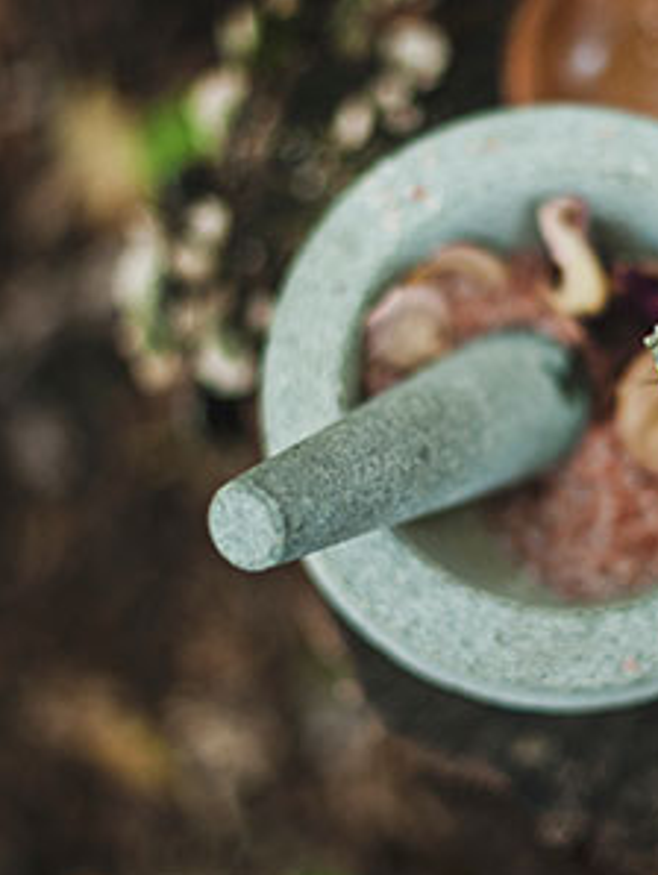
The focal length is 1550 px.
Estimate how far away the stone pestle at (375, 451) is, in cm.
38.6
